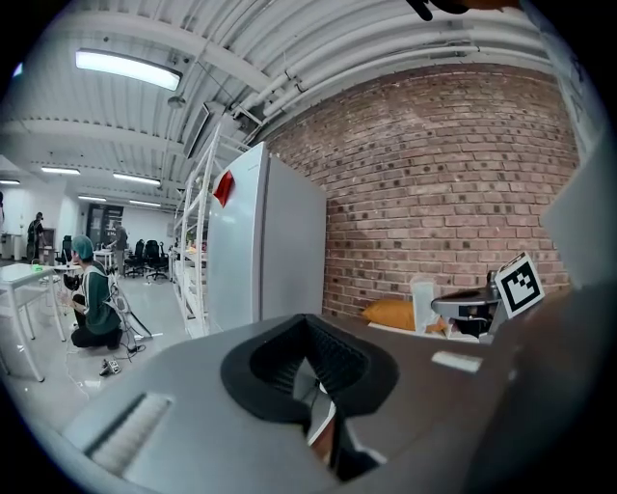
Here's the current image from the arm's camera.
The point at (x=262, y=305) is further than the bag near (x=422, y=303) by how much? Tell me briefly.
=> Approximately 28.9 cm.
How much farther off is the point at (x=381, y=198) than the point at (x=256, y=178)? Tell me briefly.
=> by 28.8 cm
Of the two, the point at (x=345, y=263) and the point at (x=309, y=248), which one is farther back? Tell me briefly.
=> The point at (x=345, y=263), by depth.
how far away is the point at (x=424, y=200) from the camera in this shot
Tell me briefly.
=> Estimated at 62.5 cm.
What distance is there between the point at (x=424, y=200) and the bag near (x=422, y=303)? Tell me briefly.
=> They're about 67.3 cm apart.
